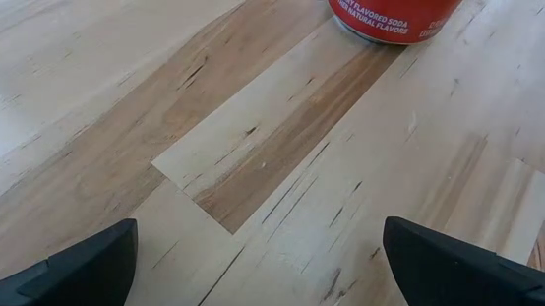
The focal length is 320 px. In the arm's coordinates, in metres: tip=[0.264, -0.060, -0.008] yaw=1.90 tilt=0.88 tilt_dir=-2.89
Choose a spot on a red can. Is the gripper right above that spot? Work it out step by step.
Red can: pixel (391, 21)
Where the gripper would land: (257, 243)
Offset right in the image ≈ 0.066 m
Offset up in the image ≈ 0.107 m
Image right, in the arm's axes = (cos(yaw), sin(yaw)) = (cos(1.90), sin(1.90)) = (-0.323, 0.946)
Image up, in the arm's axes = (-sin(yaw), cos(yaw)) = (-0.946, -0.323)
Move = offset right × image right + offset up × image up = 0.066 × (-0.323, 0.946) + 0.107 × (-0.946, -0.323) = (-0.123, 0.028) m
Target = tip + move = (0.264, -0.060) + (-0.123, 0.028) = (0.141, -0.032) m
Length of the move = √((-0.123)² + 0.028²) = 0.126 m
Lined up (within 0.02 m)? 0.126 ≥ 0.02, so no
